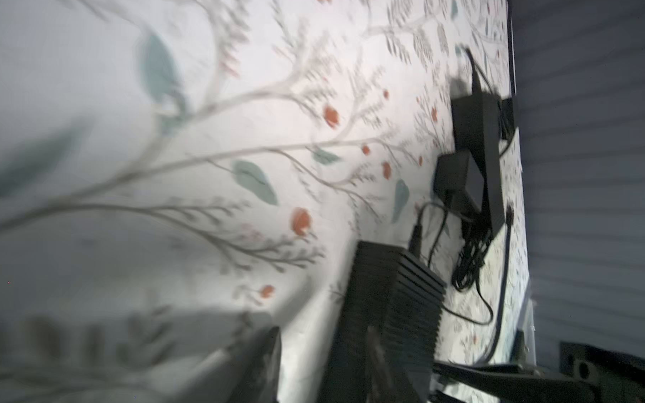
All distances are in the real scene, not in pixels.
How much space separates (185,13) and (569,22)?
72.5 cm

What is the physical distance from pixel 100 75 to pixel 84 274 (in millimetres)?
48

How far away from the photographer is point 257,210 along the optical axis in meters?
0.093

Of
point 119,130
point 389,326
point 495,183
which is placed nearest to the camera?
point 119,130

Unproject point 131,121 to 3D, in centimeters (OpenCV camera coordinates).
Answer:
(-5.3, -2.1, 6.7)

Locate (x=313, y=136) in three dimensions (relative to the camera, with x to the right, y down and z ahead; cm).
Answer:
(-0.4, -2.9, 11.5)

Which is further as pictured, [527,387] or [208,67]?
[527,387]

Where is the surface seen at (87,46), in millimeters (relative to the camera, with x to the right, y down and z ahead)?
(-60, -37, 61)

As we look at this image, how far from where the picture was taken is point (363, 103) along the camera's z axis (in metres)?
0.142

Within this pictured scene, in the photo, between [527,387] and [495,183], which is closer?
[527,387]

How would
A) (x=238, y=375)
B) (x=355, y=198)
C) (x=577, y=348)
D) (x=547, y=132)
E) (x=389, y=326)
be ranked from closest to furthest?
1. (x=238, y=375)
2. (x=389, y=326)
3. (x=355, y=198)
4. (x=577, y=348)
5. (x=547, y=132)

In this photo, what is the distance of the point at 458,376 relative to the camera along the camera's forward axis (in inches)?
6.46

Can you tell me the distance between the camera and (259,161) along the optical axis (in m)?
0.095

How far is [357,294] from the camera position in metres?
0.120

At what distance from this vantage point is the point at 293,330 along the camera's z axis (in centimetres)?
10.4

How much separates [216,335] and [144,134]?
2.50 inches

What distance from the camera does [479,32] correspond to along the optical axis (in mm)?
328

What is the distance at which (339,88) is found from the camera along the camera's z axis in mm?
128

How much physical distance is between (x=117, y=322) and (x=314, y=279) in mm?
71

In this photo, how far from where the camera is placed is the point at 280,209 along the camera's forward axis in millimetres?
101

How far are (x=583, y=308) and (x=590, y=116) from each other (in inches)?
16.60

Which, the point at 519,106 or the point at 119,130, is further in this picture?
the point at 519,106

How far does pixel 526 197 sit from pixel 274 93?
0.725m
